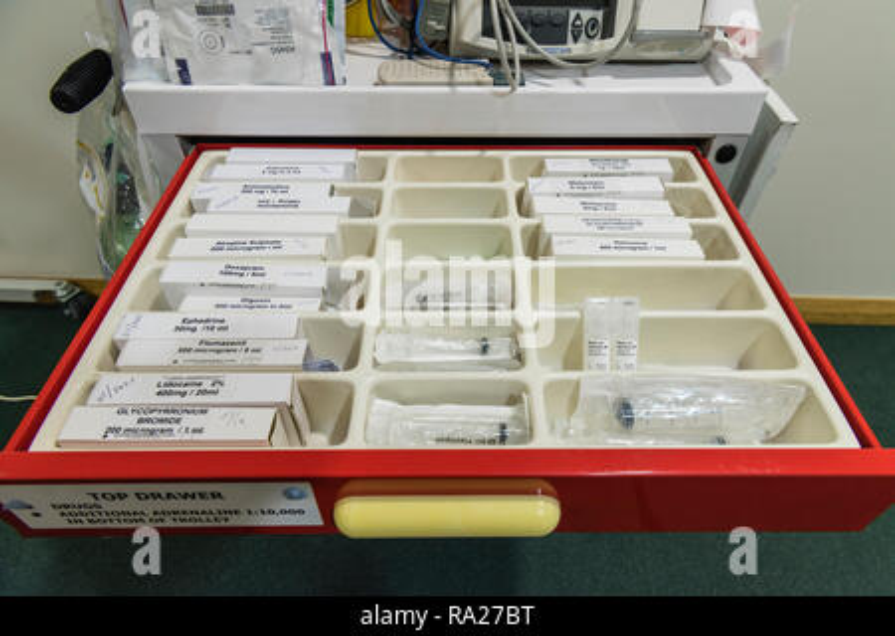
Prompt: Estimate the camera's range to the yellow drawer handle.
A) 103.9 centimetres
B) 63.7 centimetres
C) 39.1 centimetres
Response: C

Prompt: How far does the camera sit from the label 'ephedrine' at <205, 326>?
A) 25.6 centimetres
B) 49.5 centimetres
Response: B

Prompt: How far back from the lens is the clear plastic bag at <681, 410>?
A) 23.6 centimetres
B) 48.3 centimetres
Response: B

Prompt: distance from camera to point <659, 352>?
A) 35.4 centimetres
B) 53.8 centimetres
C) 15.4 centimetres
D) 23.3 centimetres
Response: B

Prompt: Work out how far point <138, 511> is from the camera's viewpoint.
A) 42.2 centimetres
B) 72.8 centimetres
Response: A

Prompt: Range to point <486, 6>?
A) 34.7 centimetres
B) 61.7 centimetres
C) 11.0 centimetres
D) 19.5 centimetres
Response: B

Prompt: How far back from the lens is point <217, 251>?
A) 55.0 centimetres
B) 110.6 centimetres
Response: A

